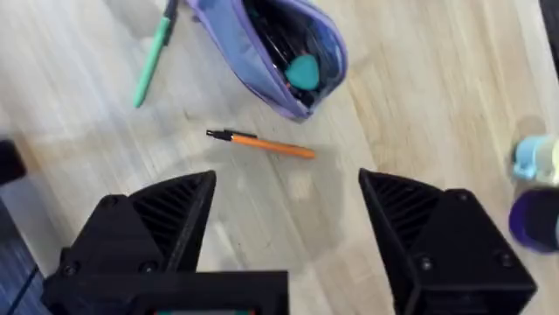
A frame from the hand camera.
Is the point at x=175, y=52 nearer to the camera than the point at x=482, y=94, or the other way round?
The point at x=175, y=52.
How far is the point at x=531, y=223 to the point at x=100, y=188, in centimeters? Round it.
Approx. 58 cm.
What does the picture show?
A gripper's black fingers are above a light wooden surface with an orange pen, a green pen, an open purple pouch and some items at the right edge.
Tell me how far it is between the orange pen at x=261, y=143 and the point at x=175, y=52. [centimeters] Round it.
Approx. 15 cm.
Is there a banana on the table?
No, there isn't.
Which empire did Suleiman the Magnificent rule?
Suleiman the Magnificent ruled the Ottoman Empire.
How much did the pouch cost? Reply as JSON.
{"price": null, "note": "can't tell from the photo"}
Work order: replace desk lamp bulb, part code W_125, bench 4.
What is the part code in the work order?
The part code is W_125.
